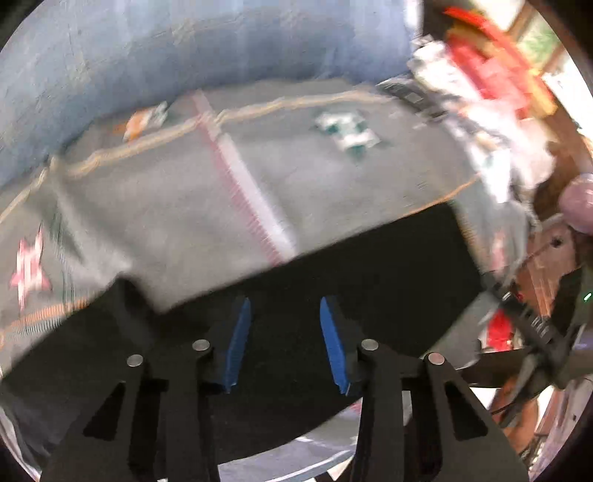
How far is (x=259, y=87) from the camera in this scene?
0.301 metres

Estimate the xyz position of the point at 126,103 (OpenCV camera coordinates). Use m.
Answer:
(-0.249, -0.215, 0.237)

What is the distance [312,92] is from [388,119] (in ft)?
0.420

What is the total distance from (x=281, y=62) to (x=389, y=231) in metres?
0.325

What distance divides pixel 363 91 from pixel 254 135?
0.261 m

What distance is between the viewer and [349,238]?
0.673 feet

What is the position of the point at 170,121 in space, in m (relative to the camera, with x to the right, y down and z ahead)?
(-0.152, -0.158, 0.240)

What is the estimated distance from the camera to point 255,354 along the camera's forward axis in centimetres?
15.2

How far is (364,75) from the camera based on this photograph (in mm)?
372

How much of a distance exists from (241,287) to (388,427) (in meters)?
0.146

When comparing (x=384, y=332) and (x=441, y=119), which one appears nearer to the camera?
(x=384, y=332)

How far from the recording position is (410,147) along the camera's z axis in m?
0.279

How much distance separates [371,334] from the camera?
171 millimetres

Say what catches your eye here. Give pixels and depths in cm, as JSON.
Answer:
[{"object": "pants", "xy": [352, 282], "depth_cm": 18.8}, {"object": "grey bedspread", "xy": [185, 193], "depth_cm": 19.4}]

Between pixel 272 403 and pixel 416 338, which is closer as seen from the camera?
pixel 272 403

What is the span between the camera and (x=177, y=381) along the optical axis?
56 millimetres

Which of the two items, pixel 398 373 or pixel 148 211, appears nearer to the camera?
pixel 398 373

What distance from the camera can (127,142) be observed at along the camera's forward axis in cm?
21.6
